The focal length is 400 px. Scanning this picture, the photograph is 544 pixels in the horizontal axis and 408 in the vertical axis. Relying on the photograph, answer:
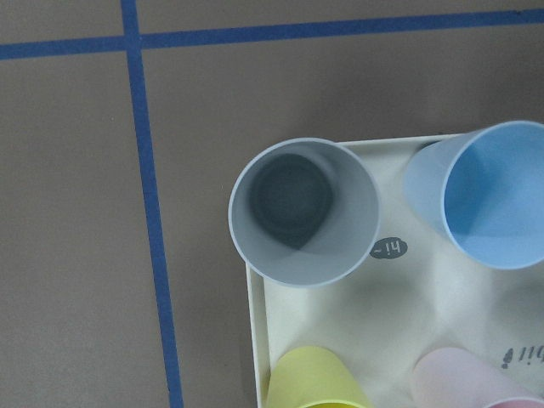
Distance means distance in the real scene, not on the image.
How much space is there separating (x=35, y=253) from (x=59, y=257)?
17 millimetres

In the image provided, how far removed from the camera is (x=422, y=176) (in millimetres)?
236

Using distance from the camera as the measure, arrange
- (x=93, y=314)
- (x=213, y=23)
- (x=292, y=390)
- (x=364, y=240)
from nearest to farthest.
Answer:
(x=364, y=240) < (x=292, y=390) < (x=213, y=23) < (x=93, y=314)

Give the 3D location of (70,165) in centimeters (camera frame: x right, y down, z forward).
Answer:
(-13.8, -2.8, 26.9)

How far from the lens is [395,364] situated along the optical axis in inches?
11.81

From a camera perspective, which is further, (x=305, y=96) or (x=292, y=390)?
(x=305, y=96)

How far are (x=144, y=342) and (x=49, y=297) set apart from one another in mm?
74

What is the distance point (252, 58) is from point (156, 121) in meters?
0.078

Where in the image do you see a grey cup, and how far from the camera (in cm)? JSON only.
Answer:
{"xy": [303, 212], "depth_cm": 27.7}

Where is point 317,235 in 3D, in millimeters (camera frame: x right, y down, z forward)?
(30, 20, 262)

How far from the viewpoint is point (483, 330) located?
30.0cm

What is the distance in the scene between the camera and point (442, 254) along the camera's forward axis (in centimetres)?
28.9

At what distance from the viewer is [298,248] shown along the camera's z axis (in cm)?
25.2

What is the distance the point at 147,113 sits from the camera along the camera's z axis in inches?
10.52

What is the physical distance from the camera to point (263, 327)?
0.289 meters

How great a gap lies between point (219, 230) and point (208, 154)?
54mm

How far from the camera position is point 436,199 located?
0.204m

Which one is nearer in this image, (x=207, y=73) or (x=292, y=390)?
(x=292, y=390)
